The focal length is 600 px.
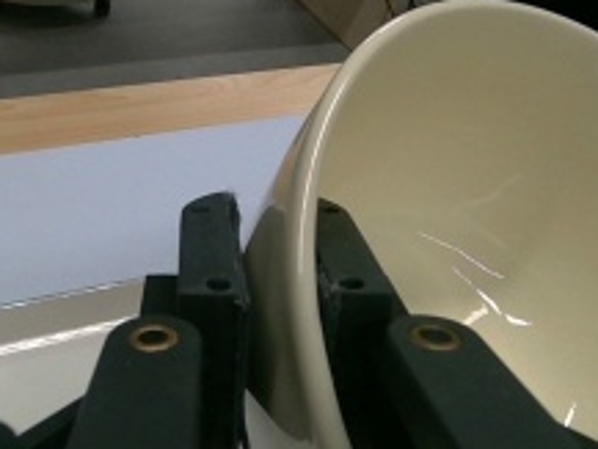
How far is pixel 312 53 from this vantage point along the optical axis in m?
1.78

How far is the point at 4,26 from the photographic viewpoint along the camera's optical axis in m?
1.59

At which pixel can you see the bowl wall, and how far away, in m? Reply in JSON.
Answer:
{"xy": [549, 221], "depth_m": 0.180}

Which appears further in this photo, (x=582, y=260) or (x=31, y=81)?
(x=31, y=81)

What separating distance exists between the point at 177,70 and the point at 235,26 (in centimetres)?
33.9

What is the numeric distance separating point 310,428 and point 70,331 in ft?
0.71

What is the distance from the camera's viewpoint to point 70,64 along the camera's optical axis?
1.51 m

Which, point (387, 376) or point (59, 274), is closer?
point (387, 376)

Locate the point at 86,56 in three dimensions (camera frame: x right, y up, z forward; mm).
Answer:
(-579, 461, 1555)

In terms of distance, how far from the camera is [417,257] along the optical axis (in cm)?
17.8

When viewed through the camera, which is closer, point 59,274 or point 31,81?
point 59,274

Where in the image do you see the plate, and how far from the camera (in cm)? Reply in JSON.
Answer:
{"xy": [15, 356], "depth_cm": 24.7}

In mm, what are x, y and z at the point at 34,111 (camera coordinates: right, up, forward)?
(-193, 83, 412)

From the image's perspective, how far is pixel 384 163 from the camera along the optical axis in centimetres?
16.4

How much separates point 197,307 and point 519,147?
0.12 meters

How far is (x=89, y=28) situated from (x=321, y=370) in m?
1.80

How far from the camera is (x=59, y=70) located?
1481 millimetres

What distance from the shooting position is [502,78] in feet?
0.51

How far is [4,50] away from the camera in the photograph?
1.50 metres
